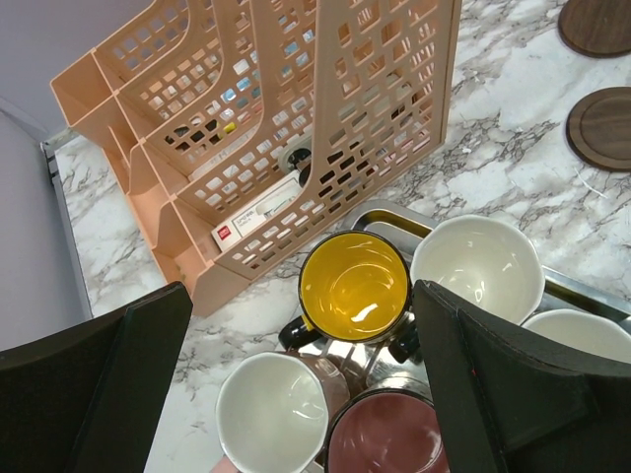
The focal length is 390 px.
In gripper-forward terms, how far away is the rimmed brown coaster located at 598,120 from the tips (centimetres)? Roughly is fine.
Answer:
24 centimetres
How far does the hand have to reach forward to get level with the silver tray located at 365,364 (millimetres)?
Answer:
63 millimetres
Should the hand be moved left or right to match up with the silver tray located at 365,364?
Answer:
right
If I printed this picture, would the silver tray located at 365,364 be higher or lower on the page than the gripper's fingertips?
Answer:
lower
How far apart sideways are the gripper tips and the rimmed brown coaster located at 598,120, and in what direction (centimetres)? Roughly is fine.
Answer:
28 centimetres right
